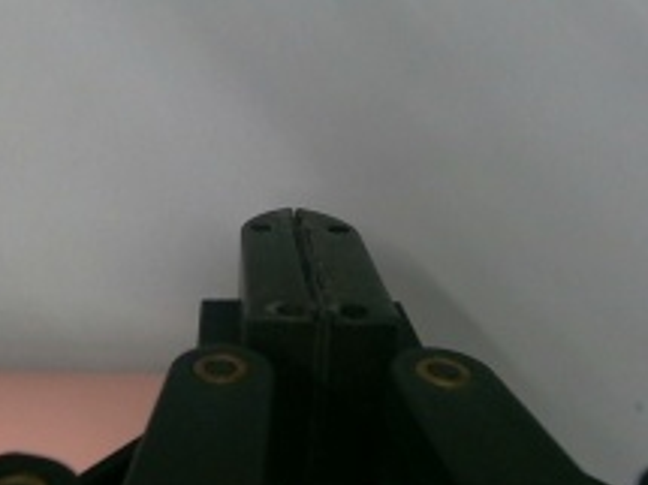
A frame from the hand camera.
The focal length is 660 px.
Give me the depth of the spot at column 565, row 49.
14.2 cm
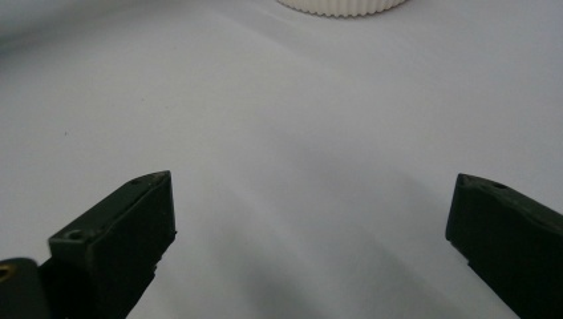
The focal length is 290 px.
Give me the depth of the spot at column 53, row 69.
24.2 cm
